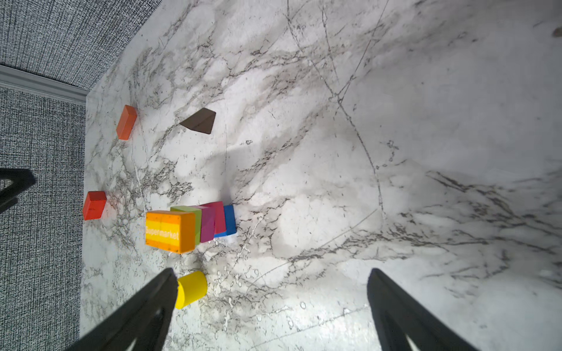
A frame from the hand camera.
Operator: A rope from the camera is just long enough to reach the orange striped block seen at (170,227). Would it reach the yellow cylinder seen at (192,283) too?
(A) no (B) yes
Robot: (A) no
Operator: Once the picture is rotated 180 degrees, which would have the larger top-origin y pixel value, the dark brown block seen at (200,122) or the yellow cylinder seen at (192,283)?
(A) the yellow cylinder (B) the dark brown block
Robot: (B) the dark brown block
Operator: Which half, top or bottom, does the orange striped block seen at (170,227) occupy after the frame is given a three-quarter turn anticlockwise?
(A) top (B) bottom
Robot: (A) top
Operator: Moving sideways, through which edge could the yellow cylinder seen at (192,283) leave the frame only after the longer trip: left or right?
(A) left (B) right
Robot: (B) right
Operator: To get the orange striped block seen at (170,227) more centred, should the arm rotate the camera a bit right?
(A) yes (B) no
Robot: (B) no
